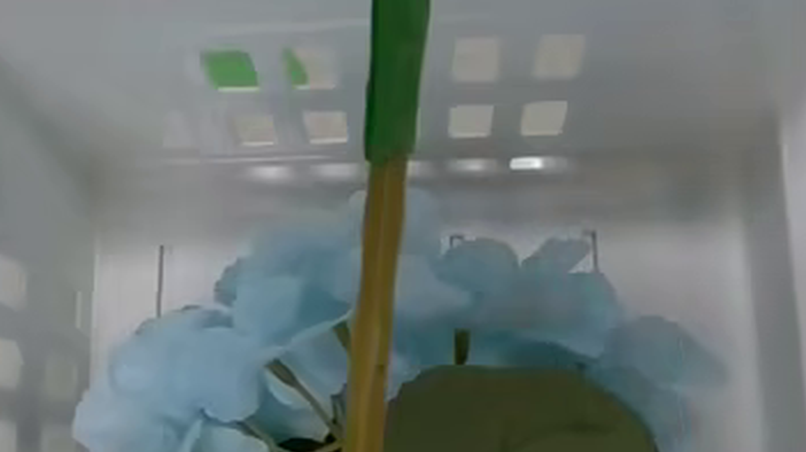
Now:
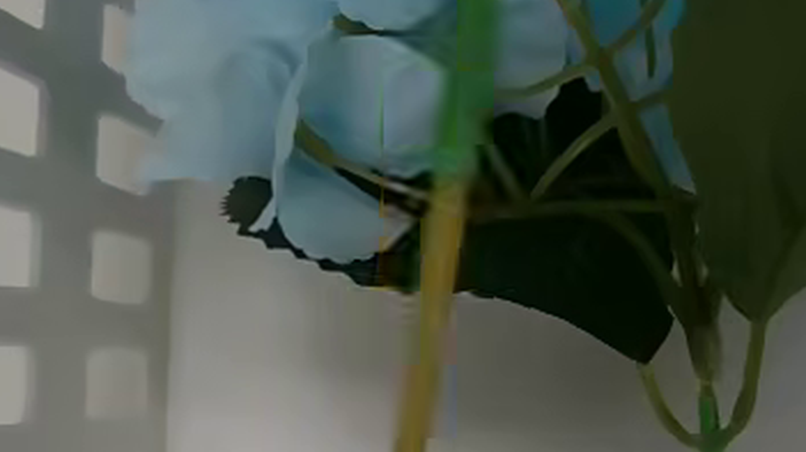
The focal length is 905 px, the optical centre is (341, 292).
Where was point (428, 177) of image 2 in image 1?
out of view
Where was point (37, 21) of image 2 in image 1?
[15, 384]
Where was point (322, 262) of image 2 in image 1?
out of view
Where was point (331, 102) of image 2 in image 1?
out of view
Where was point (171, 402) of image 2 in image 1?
out of view
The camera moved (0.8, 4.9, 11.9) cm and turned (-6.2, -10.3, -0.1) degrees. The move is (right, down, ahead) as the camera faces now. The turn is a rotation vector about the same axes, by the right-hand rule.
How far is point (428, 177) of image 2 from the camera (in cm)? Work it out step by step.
Match in image 1: out of view, so can't triangulate
Depth by eye ≈ 14.8 cm
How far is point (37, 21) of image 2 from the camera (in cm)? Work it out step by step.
Match in image 1: (15, 384)
Lens distortion: small
Corrected for the turn = (15, 384) rotated by (6.2, 10.3, 0.1) degrees = (191, 283)
Parallax in y = 283 − 21 = 262 px
Pixels from centre = 283 − 292 = -9 px
Depth = (focal length × move down − pixels from centre × move ahead) / parallax = (905 × 4.9 − (-9) × 11.9) / 262 = (4434.5 − (-107.1)) / 262 = 4541.6 / 262 = 17.3 cm
